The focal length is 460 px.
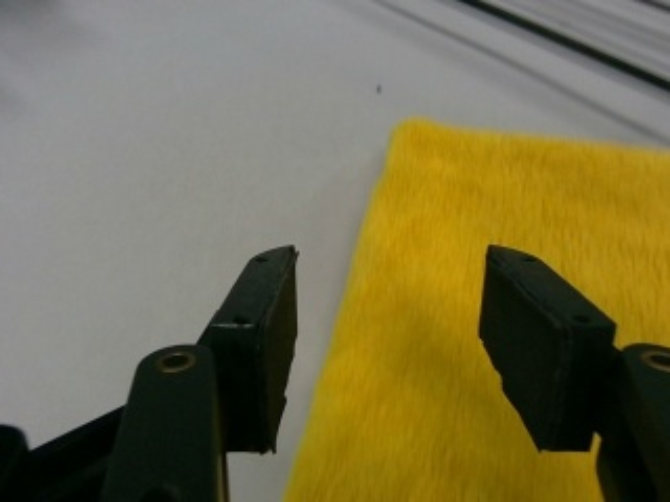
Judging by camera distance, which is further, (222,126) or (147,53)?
(147,53)

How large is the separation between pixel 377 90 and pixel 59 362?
173 millimetres

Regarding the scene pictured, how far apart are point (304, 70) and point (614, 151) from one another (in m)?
0.145

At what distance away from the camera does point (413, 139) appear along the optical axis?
0.630 feet

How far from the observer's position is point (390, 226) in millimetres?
173

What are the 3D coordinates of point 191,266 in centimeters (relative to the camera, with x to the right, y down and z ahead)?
(-5.6, 0.6, 17.9)

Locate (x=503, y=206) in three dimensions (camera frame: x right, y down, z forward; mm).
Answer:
(65, -17, 172)

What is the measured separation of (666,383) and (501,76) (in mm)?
181

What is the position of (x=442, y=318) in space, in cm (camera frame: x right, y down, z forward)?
(3.7, 2.3, 15.3)

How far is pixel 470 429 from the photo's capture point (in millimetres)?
136

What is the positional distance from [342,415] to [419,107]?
0.136 metres

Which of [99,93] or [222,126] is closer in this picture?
[222,126]

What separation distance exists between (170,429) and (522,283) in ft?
0.205

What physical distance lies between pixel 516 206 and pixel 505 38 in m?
0.100

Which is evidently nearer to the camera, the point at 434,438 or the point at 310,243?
the point at 434,438

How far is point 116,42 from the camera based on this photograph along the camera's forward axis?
260mm

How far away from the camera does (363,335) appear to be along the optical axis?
0.155 meters

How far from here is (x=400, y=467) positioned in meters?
0.134

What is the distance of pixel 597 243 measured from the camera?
6.27 inches

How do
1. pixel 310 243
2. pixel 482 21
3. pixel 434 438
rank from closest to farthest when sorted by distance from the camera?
pixel 434 438 < pixel 310 243 < pixel 482 21

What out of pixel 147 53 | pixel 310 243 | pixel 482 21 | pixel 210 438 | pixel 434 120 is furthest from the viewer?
pixel 147 53

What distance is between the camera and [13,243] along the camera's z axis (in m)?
0.198

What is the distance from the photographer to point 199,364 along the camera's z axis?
0.216ft
